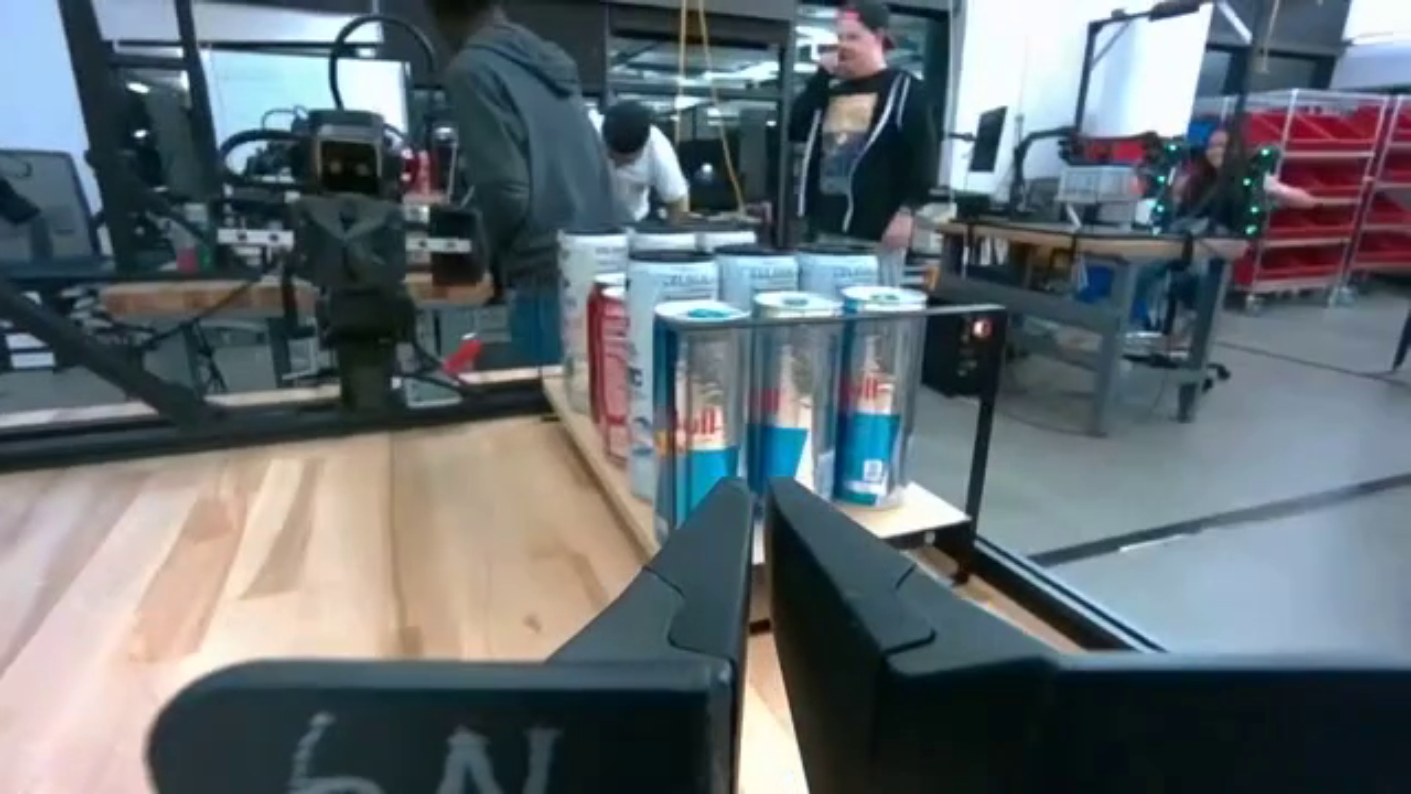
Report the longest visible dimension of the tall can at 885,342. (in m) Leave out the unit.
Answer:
0.136
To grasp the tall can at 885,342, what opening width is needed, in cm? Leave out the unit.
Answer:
4.7
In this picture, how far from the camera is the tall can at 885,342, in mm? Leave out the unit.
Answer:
415
